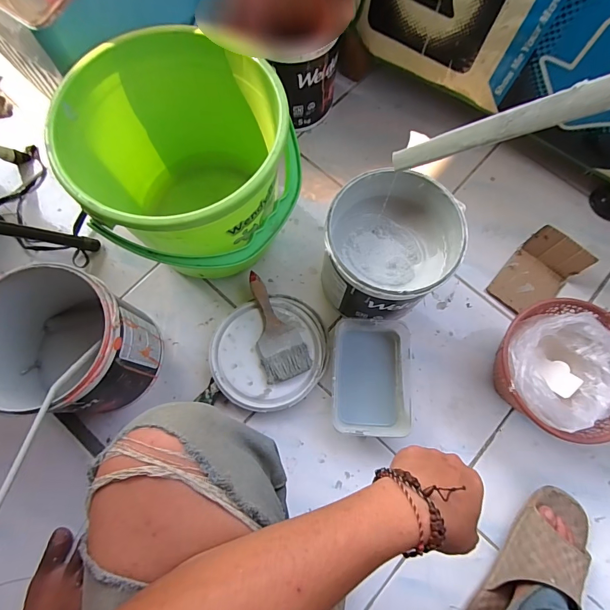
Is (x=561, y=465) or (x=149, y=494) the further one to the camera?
(x=561, y=465)

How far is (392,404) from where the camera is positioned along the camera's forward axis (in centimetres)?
58.1

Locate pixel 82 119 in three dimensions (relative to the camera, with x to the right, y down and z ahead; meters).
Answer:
(-0.291, -0.242, 0.485)

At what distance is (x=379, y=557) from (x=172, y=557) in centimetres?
14.1

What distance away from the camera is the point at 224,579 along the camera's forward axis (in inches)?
8.83

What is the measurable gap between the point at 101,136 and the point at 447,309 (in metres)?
0.595

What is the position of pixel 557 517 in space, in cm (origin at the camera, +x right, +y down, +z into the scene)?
(35.1, 29.5, 51.6)

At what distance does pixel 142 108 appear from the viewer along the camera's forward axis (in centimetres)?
56.2

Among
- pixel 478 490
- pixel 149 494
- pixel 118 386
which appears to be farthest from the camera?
pixel 118 386

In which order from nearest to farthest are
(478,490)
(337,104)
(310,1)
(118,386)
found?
(478,490)
(118,386)
(310,1)
(337,104)

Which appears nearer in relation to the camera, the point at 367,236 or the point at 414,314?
the point at 367,236

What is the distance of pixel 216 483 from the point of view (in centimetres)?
27.3

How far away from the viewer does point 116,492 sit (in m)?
0.263

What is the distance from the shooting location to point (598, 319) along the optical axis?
524 mm

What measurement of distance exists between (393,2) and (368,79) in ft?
0.569

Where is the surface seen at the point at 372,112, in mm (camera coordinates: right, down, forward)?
(140, -395, 762)

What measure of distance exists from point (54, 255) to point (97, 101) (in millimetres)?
320

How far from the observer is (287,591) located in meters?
0.224

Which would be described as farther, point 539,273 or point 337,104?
point 337,104

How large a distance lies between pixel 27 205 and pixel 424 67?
2.556 feet

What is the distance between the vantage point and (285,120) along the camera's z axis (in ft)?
1.446

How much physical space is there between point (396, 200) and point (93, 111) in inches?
17.21

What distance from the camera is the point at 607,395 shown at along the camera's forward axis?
50.5 centimetres
